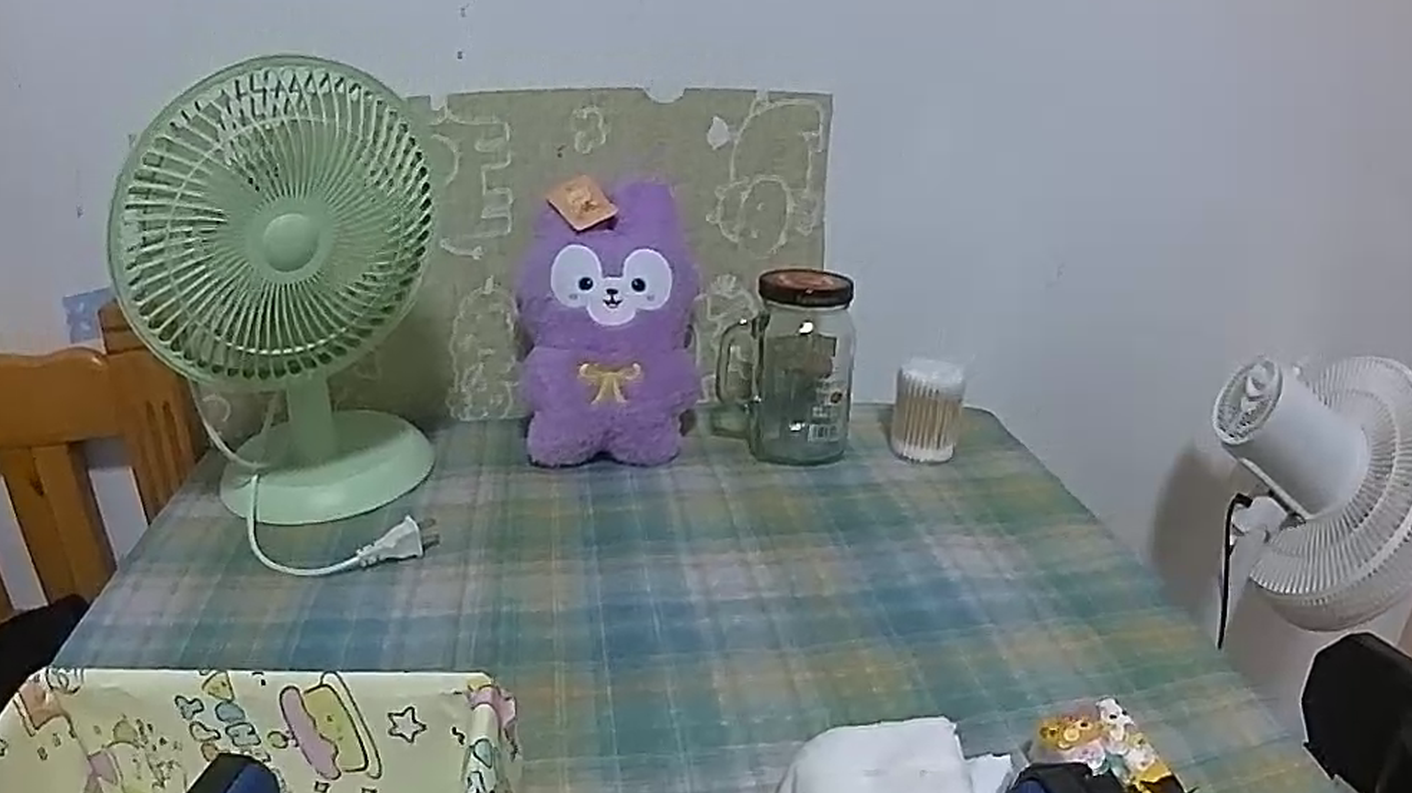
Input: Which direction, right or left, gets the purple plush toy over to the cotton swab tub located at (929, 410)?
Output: right
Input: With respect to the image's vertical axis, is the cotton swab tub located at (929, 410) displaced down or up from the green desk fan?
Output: down
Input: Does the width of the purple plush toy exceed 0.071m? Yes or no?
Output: yes
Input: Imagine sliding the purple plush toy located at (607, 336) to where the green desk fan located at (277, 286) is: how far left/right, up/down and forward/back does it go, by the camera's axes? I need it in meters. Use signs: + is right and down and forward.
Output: [-0.196, -0.006, -0.159]
